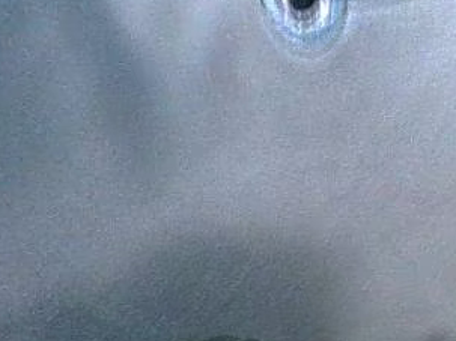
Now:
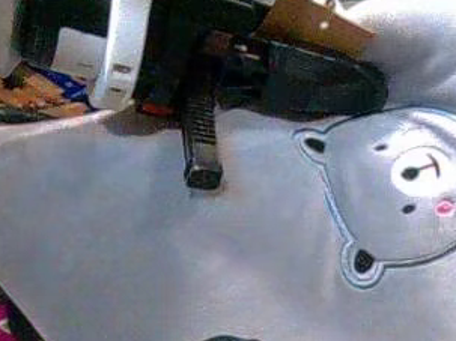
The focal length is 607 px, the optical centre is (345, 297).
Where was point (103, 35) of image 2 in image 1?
out of view
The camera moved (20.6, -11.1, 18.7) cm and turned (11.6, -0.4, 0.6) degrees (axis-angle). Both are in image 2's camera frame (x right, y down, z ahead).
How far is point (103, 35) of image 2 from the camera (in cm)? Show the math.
In image 1: out of view, so can't triangulate
Depth by eye: about 20.3 cm
